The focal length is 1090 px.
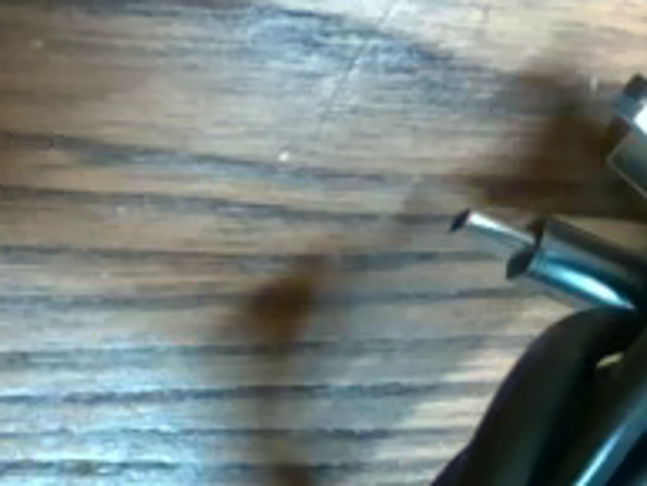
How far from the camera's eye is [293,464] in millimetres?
127

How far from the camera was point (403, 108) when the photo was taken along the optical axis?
0.378ft

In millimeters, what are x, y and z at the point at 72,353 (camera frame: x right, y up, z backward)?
(-26, -12, -116)

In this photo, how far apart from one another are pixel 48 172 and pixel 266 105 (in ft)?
0.073

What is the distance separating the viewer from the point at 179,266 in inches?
4.56

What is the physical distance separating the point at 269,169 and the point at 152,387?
27 millimetres

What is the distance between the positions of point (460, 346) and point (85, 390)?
42 mm

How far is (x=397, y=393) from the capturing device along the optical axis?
127 millimetres

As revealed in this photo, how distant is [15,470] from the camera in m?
0.119

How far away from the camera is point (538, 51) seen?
0.116 m

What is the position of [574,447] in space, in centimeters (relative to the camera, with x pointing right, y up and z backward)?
(2.1, -1.7, -8.7)

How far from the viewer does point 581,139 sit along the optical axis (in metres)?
0.121

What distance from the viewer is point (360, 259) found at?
0.120m

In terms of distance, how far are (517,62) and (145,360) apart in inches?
2.00

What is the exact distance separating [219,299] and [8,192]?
2.4 centimetres

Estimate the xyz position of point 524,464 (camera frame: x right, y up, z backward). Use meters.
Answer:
(0.016, -0.018, -0.086)

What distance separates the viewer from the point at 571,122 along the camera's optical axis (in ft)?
0.394

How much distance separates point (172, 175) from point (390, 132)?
0.023 meters
